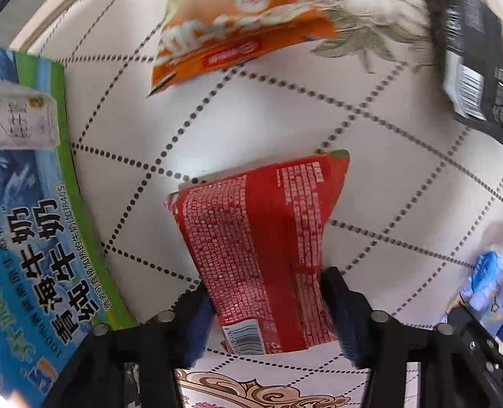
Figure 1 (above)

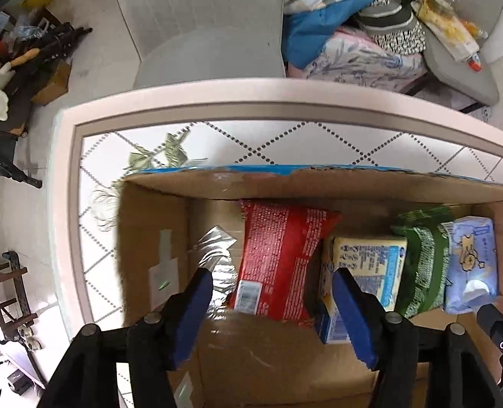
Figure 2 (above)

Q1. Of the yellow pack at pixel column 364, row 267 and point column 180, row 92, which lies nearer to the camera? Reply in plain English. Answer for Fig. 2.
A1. The yellow pack at pixel column 364, row 267.

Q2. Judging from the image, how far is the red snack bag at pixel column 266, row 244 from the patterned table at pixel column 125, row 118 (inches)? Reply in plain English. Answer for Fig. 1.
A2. approx 2.9 in

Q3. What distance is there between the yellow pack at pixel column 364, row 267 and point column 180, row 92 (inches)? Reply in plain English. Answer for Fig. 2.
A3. My estimate is 9.0 in.

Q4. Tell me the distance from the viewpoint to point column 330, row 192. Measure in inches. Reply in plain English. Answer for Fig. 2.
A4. 6.2 in or so.

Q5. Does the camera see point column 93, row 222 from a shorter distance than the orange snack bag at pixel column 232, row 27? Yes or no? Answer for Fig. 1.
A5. No

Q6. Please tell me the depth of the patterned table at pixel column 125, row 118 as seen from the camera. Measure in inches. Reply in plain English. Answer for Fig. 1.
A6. I'd say 3.0 in.

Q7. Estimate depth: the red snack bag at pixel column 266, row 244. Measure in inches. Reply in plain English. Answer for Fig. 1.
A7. Approximately 3.2 in.

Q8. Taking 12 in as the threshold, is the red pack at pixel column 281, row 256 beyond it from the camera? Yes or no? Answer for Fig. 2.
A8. No

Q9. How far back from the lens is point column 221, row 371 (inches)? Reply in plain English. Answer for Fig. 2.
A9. Close to 8.0 in.

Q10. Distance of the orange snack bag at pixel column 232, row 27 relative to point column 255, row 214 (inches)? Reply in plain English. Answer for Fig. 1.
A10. About 2.7 in apart.

